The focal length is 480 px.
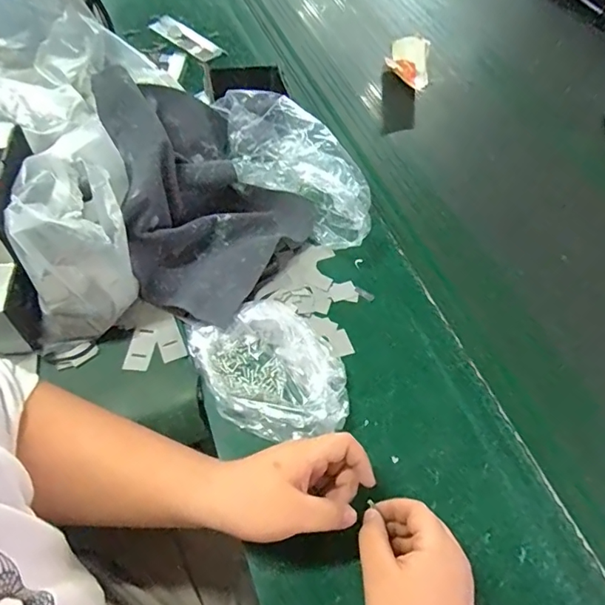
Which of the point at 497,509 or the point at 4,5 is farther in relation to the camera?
the point at 4,5

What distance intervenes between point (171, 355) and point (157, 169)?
19.2 cm

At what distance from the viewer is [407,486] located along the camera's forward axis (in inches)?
17.65

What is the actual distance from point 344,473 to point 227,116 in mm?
486

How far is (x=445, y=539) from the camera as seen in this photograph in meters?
0.359

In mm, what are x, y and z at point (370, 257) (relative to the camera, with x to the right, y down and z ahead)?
(86, -58, 607)

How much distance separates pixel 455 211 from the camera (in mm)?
750

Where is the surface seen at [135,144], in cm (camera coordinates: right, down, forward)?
(-18.1, -17.1, 51.8)

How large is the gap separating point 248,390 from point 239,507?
0.141 m

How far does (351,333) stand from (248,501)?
232 millimetres

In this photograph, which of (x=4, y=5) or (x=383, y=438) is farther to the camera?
(x=4, y=5)

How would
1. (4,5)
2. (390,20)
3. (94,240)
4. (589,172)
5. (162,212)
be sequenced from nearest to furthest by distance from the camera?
(94,240) < (162,212) < (4,5) < (589,172) < (390,20)

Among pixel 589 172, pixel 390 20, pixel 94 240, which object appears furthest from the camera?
pixel 390 20

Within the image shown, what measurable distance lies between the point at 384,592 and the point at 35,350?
392mm

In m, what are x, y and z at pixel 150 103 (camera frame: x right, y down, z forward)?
(-0.178, -0.233, 0.560)

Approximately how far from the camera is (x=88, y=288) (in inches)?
18.23

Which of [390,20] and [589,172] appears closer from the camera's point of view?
[589,172]

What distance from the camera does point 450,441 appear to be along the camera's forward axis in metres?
0.474

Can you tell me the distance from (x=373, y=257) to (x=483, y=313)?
0.660 feet

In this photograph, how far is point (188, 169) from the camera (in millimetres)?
552

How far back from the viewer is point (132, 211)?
1.614ft

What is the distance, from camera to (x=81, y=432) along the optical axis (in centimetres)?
37.2

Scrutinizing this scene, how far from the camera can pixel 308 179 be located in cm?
57.4
